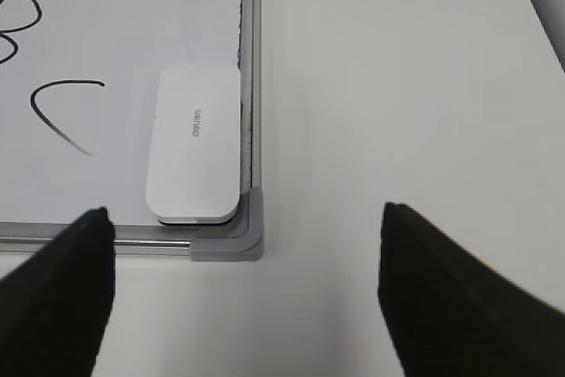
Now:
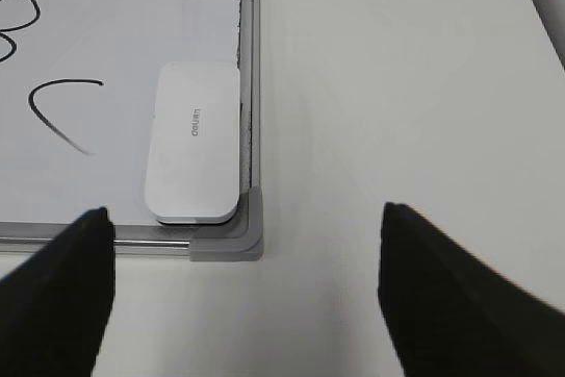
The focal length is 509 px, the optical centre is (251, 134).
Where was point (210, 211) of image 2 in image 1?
[211, 212]
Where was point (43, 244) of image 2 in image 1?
[44, 244]
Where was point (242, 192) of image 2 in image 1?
[243, 192]
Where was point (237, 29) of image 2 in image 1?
[238, 30]
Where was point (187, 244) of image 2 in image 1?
[188, 244]
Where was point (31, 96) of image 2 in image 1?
[33, 97]
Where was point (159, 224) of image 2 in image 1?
[160, 224]
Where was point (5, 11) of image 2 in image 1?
[7, 13]
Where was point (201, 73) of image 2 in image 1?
[202, 74]
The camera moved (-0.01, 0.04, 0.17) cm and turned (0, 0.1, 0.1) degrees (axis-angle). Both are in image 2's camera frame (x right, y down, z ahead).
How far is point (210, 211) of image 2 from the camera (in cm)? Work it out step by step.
In image 1: (211, 212)
Lens distortion: small
Without the rotation = (211, 212) rotated by (0, -0.1, -0.1) degrees = (210, 212)
Shift in y = 212 − 211 = 1 px, too small to triangulate
Depth by eye ≈ 31.9 cm
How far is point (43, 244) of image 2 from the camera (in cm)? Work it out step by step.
In image 1: (44, 244)
Lens distortion: small
Without the rotation = (44, 244) rotated by (0, -0.1, -0.1) degrees = (43, 244)
Shift in x = 43 − 43 = 0 px, too small to triangulate
Depth by eye ≈ 32.2 cm
